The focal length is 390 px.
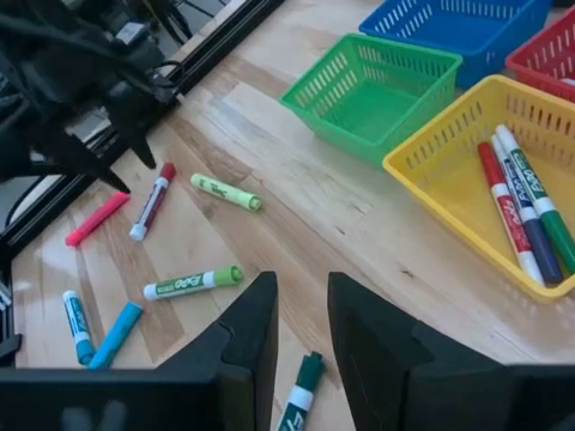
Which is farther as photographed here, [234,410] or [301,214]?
[301,214]

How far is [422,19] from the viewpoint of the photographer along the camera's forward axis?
46.2 cm

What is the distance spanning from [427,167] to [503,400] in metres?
0.311

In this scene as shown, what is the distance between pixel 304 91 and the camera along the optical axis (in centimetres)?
43.6

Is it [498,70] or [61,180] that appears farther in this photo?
[61,180]

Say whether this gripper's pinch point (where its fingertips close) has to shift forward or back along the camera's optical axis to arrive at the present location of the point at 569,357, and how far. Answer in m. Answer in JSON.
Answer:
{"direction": "forward", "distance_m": 0.132}

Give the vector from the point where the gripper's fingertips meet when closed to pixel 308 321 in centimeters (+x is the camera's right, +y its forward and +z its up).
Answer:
(1.3, 22.2, -7.1)

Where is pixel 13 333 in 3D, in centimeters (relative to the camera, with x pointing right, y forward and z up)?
(-39.2, 52.8, -16.9)

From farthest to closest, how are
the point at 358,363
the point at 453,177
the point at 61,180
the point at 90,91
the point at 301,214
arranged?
the point at 61,180 → the point at 301,214 → the point at 453,177 → the point at 90,91 → the point at 358,363

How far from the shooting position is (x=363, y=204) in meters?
0.373

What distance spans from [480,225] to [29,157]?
1.188 ft

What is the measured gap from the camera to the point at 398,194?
0.361 meters

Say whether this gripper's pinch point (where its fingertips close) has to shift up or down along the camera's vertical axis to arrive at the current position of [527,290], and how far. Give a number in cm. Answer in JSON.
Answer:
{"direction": "down", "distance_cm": 3.0}

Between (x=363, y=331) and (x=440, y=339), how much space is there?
0.047ft

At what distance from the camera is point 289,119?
0.497 metres

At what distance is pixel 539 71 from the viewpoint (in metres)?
0.327

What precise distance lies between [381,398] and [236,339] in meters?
0.028

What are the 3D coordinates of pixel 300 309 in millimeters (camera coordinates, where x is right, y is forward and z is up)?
(10, 342, -83)

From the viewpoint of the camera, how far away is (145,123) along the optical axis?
0.663m

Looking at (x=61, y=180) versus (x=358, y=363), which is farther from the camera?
(x=61, y=180)

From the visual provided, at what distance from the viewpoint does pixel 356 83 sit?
45.9 cm

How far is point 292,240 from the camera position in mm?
388

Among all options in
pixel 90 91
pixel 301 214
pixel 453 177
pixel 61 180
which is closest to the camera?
pixel 90 91

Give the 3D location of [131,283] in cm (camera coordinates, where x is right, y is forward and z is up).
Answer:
(-19.3, 46.6, -8.3)

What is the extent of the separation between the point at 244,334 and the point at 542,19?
1.369 ft

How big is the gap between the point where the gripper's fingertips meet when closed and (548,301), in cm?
22.6

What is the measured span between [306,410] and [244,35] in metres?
0.622
